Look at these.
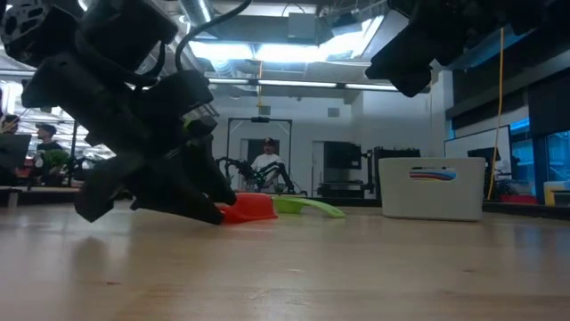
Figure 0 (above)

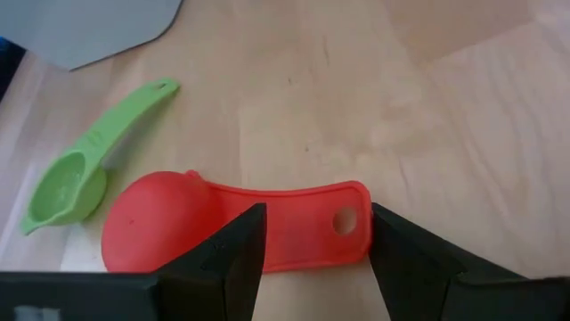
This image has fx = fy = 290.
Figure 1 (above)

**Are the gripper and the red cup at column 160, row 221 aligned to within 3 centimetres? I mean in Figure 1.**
Nope

